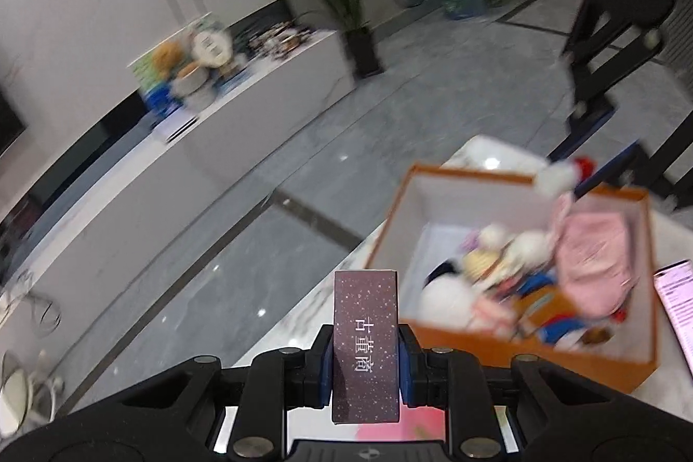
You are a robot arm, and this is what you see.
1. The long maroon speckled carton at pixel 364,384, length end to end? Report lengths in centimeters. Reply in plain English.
The estimate for the length of the long maroon speckled carton at pixel 364,384 is 5.1cm.
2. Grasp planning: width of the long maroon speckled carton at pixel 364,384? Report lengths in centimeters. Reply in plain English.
The real width of the long maroon speckled carton at pixel 364,384 is roughly 2.1cm.
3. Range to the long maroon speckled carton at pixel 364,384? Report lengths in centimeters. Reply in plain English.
In this image, the depth of the long maroon speckled carton at pixel 364,384 is roughly 11.7cm.
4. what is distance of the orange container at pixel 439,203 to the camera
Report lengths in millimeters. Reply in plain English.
The camera is separated from the orange container at pixel 439,203 by 515mm.
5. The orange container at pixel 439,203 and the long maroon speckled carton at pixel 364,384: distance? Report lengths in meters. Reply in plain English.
Taking depth into account, the orange container at pixel 439,203 and the long maroon speckled carton at pixel 364,384 are 0.420m apart.
